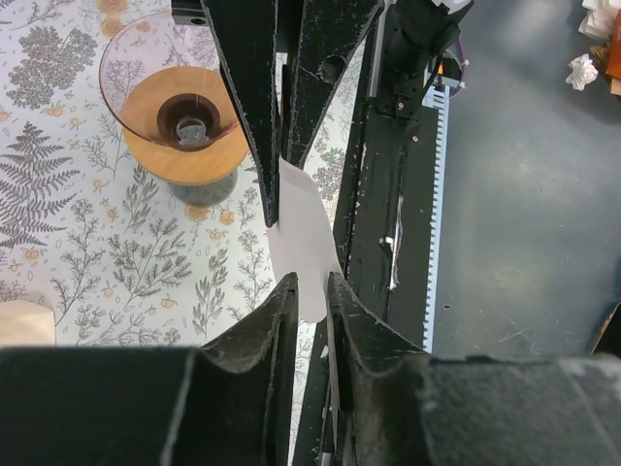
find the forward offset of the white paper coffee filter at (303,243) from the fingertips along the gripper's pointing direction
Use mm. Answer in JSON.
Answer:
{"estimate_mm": 22}
